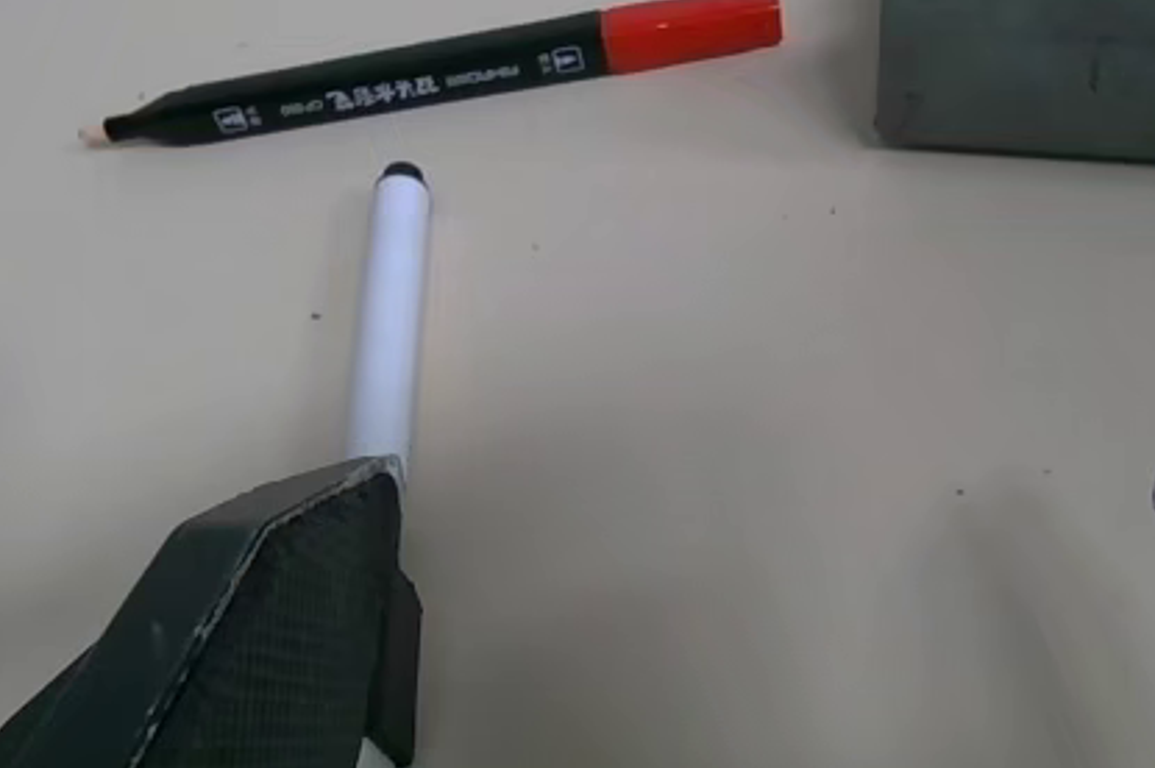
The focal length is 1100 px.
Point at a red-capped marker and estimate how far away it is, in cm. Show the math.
Position in the image: (638, 37)
Opposite edges: (81, 135), (780, 12)
Apparent size = √((780 − 81)² + (135 − 12)²) = 710 px
Physical size ≈ 13.1 cm
Distance from the camera = focal length × physical size / apparent size = 1100 × 13.1 / 710 = 20.3 cm
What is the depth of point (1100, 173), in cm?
16.5
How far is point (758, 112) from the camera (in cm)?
18.3
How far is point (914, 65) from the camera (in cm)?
16.3
